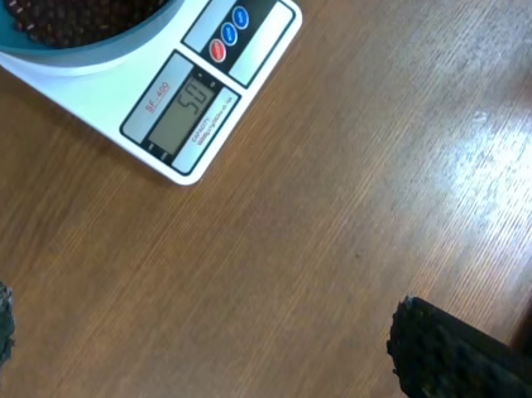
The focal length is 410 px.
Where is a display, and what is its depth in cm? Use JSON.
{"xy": [192, 100], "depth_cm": 27.9}
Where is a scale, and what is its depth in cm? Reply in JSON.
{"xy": [164, 99], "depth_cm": 27.6}
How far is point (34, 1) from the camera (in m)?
0.254
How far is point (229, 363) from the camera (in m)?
0.279
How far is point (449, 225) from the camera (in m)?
0.297
